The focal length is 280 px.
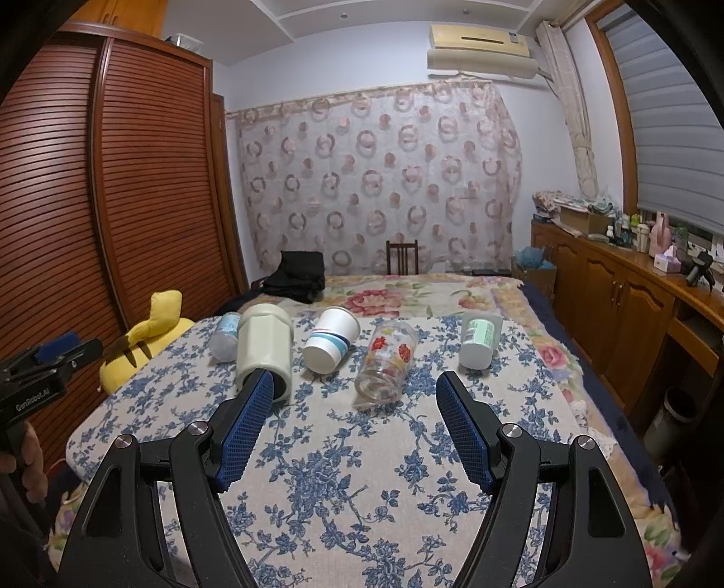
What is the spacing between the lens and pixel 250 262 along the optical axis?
92.25 inches

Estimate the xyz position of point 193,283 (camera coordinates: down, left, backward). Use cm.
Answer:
(-7.4, 73.5, -112.1)

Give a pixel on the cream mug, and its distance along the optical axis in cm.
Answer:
(265,350), 32.1 cm

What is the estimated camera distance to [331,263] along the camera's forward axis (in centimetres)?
228.7

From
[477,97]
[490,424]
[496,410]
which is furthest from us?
[477,97]

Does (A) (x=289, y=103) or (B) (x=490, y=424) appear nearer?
(B) (x=490, y=424)

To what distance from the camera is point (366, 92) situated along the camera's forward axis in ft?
5.60

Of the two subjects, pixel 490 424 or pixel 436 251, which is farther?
pixel 436 251

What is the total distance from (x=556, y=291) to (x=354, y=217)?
1.61 m

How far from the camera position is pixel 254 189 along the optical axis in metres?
2.14

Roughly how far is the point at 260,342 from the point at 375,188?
6.319 feet

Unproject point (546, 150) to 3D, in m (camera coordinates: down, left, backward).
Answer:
(-1.194, -1.533, -1.595)

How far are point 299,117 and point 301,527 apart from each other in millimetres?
2391

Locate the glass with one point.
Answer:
(387, 362)

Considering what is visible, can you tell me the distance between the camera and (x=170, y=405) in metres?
0.32

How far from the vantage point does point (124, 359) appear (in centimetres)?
56.4

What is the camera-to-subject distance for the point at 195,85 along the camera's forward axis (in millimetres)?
908

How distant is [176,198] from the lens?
97.8cm

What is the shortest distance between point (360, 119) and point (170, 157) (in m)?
1.46
